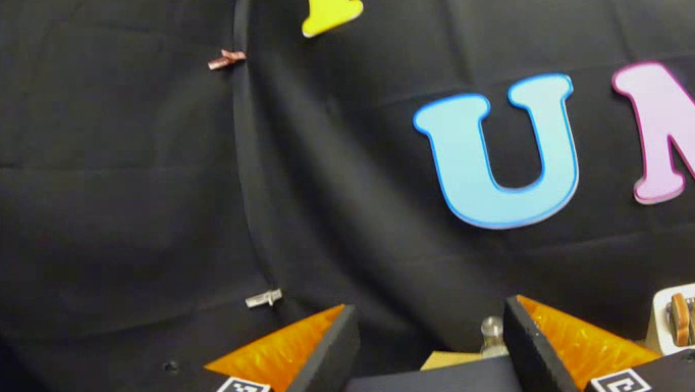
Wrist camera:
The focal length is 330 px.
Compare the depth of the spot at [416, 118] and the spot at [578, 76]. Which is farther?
The spot at [416, 118]
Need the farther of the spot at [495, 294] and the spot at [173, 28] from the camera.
The spot at [173, 28]
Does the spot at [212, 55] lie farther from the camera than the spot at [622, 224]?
Yes
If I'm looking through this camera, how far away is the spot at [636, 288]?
About 43.6 cm
